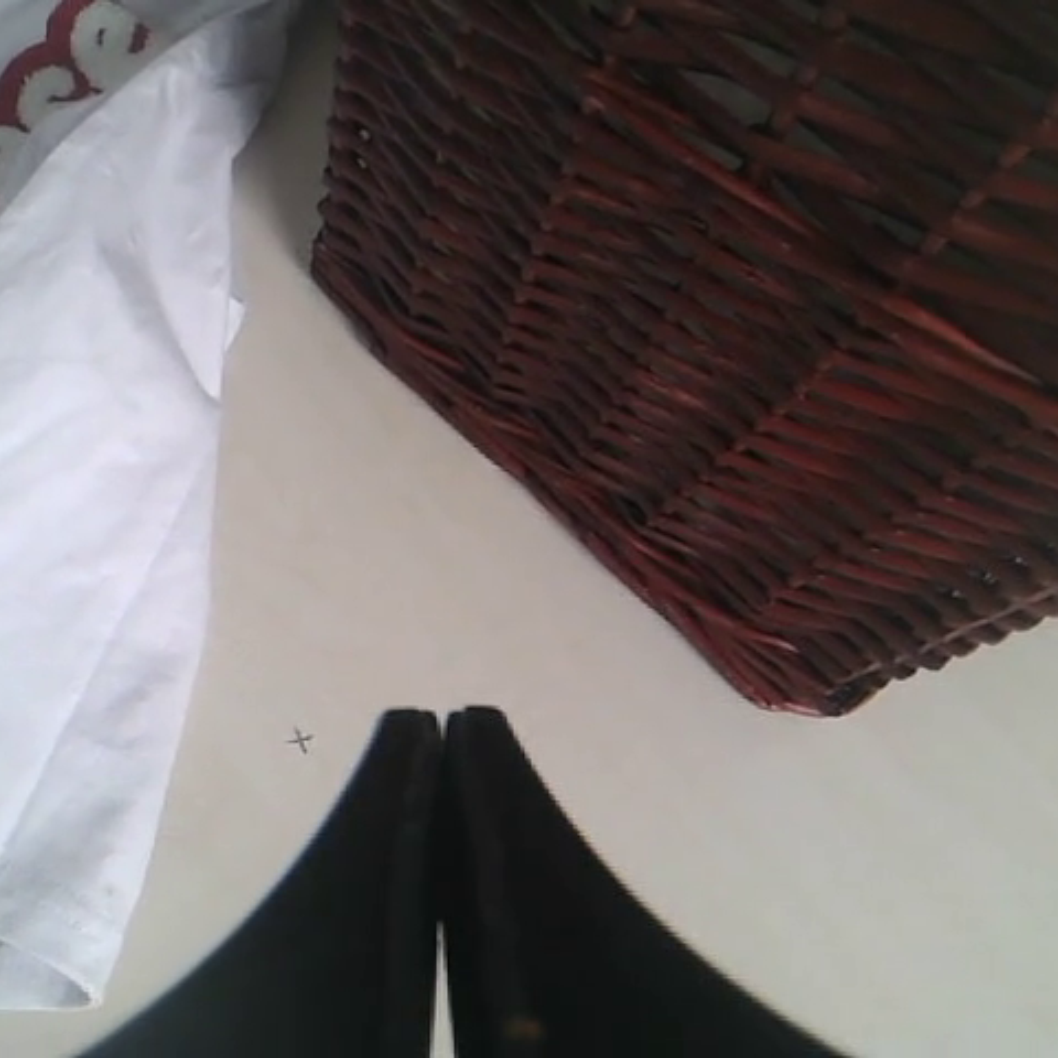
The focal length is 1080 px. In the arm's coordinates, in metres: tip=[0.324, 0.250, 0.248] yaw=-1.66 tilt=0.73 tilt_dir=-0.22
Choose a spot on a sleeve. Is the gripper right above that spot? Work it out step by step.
Sleeve: pixel (18, 728)
Spot straight below the gripper: (325, 878)
Gap right in the picture ≈ -0.095 m
Gap up in the picture ≈ 0.040 m
Picture right, in the arm's axes = (cos(yaw), sin(yaw)) = (cos(-1.66), sin(-1.66)) = (-0.089, -0.996)
Picture up, in the arm's axes = (-sin(yaw), cos(yaw)) = (0.996, -0.089)
Move = gap right × picture right + gap up × picture up = -0.095 × (-0.089, -0.996) + 0.040 × (0.996, -0.089) = (0.048, 0.091) m
Goal = tip + move = (0.324, 0.250) + (0.048, 0.091) = (0.372, 0.341) m
Distance to move = √(0.048² + 0.091²) = 0.103 m
Lined up (within 0.02 m)? 0.103 ≥ 0.02, so no
